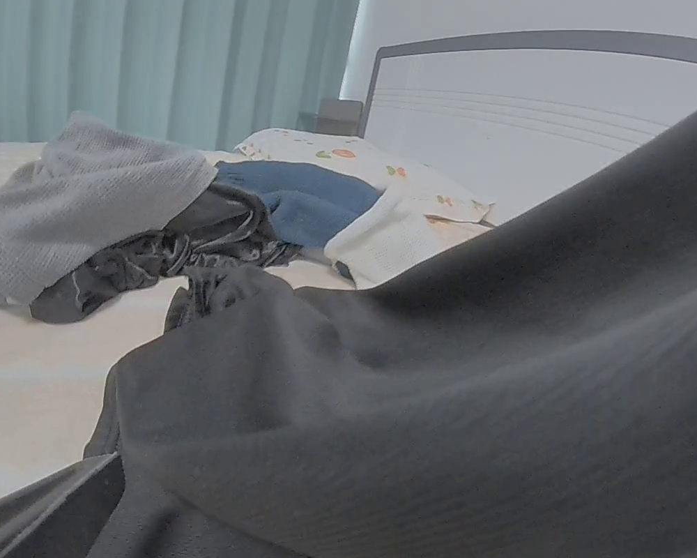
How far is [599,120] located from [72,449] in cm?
79.0

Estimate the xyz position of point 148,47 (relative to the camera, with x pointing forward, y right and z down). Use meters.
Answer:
(1.076, -0.713, -0.879)

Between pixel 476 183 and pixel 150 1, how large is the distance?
4.240ft

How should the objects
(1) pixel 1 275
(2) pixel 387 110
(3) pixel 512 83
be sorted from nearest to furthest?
(1) pixel 1 275 < (3) pixel 512 83 < (2) pixel 387 110

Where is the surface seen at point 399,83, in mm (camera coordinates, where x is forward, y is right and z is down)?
(1064, 173, -610)

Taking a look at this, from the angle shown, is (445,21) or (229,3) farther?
(229,3)

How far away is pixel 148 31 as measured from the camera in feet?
3.434

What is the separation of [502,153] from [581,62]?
9.69 inches

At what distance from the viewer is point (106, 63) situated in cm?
102.9

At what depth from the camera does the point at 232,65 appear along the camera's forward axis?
1.268 metres

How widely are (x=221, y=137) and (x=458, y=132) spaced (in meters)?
0.986

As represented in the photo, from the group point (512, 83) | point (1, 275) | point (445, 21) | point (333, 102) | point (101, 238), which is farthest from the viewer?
point (333, 102)

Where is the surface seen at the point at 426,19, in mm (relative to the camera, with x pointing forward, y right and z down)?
(973, 266, -790)

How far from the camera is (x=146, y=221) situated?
27.0 centimetres

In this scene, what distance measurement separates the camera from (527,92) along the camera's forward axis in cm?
67.4

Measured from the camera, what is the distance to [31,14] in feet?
2.650

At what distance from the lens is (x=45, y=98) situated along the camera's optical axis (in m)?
0.973

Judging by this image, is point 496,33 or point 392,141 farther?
point 392,141

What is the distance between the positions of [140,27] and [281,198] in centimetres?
127.0

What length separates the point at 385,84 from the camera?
1.127 metres

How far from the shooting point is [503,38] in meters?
0.714

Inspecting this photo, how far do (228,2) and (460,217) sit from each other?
120.1 centimetres

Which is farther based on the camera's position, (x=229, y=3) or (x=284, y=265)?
(x=229, y=3)
